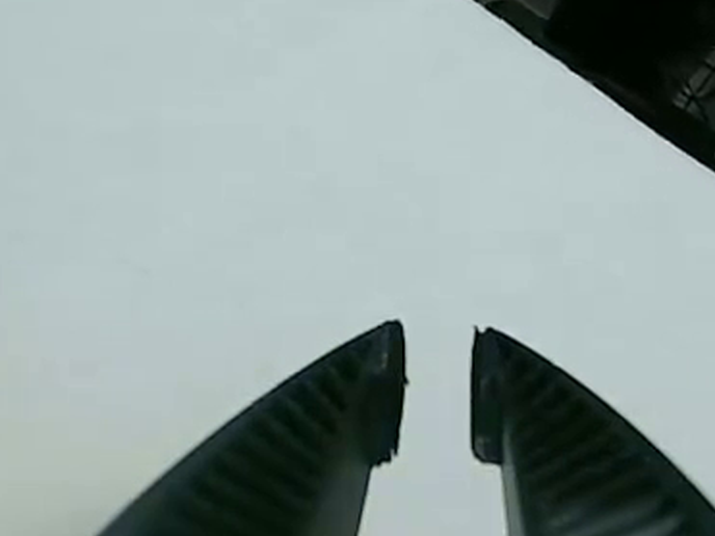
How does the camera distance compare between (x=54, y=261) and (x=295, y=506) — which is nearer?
(x=295, y=506)

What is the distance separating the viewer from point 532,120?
0.326 meters

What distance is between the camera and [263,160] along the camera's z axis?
0.959ft

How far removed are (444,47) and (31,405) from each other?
198 mm

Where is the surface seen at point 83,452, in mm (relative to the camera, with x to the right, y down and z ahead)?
(-68, 46, 230)

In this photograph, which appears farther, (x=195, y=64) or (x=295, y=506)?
(x=195, y=64)

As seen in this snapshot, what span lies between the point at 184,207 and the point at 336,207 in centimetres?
4.8

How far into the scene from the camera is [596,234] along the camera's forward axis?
0.303 meters

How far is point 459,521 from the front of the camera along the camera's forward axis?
9.59 inches

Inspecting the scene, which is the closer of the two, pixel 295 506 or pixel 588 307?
pixel 295 506

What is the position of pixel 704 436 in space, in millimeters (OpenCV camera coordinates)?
(109, 53, 265)

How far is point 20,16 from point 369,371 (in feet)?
0.729

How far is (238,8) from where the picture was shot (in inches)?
12.79

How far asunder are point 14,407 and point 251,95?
0.129 metres

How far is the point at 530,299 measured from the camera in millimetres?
284

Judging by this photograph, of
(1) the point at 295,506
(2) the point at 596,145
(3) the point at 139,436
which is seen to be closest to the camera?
(1) the point at 295,506

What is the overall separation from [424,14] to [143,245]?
0.154 meters

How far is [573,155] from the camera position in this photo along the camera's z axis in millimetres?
320

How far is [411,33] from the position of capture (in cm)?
33.9

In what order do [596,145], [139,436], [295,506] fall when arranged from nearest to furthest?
[295,506] → [139,436] → [596,145]

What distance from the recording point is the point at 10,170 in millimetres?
264

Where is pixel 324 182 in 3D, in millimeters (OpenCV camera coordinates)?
(-11, -29, 293)

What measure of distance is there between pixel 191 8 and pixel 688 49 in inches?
75.32
